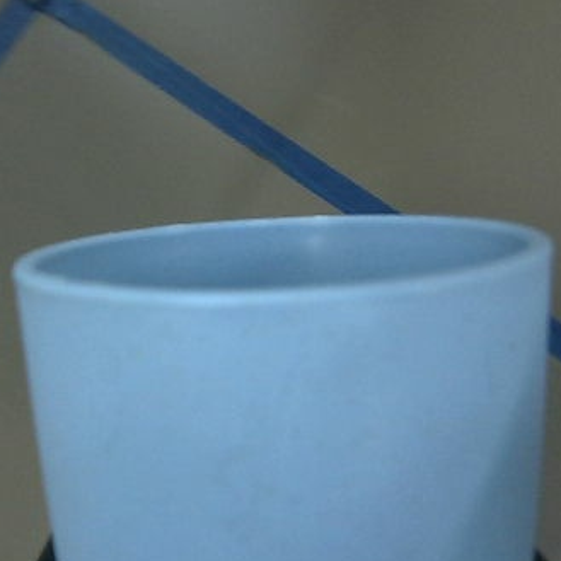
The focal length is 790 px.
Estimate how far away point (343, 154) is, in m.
0.251
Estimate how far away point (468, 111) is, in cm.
25.5
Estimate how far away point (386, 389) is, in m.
0.110
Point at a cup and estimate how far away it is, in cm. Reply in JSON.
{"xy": [289, 406], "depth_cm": 10.6}
